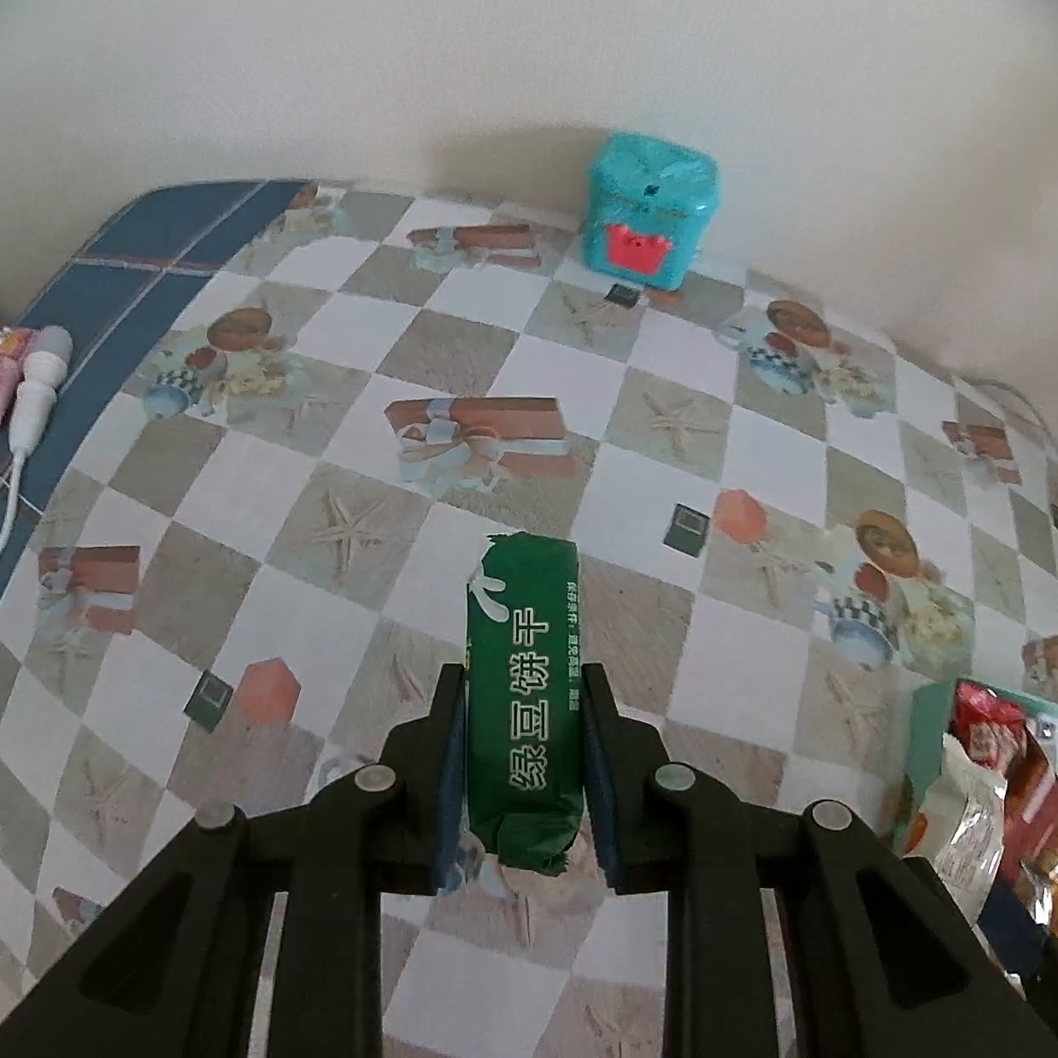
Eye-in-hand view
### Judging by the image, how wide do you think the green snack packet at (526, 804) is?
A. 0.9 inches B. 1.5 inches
A

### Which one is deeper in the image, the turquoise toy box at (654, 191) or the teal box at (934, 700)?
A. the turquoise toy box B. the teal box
A

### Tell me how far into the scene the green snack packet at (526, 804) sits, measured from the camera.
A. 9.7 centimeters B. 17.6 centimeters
A

